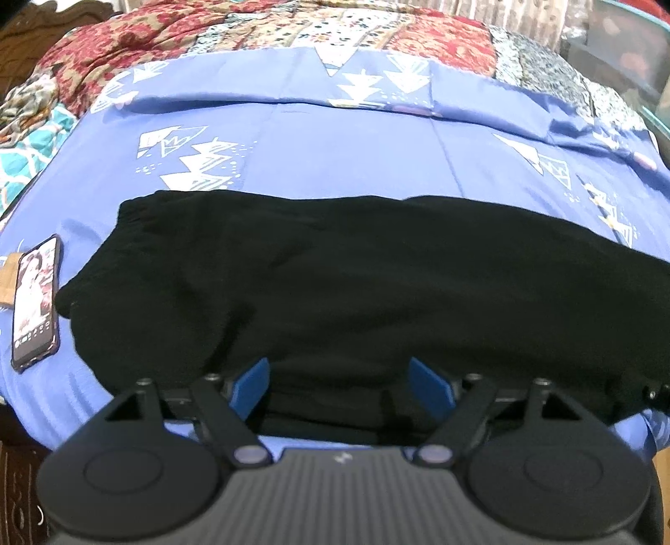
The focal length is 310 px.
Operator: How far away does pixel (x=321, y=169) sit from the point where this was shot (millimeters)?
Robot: 339mm
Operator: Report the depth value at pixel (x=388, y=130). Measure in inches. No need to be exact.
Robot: 16in
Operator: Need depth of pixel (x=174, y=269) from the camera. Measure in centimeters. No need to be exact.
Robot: 21cm
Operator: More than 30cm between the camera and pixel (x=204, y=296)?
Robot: no
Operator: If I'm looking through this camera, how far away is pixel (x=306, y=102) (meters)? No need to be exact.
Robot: 0.45m
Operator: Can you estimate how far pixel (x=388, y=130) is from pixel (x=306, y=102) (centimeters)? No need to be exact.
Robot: 15cm
